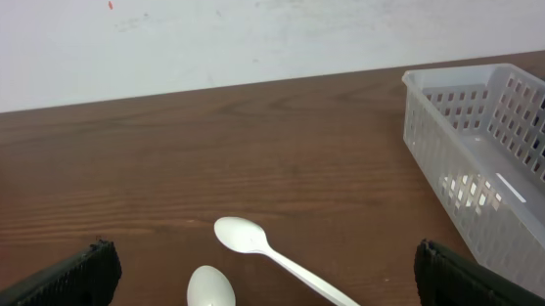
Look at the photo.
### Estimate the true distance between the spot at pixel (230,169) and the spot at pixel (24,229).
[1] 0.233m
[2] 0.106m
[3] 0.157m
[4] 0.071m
1

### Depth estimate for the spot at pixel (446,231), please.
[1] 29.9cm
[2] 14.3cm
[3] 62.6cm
1

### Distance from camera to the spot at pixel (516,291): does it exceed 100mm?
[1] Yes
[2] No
2

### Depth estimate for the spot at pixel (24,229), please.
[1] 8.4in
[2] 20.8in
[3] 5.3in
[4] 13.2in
4

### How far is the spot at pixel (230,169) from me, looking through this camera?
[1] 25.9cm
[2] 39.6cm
2

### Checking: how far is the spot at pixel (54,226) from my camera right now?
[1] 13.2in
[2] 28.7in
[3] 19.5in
1

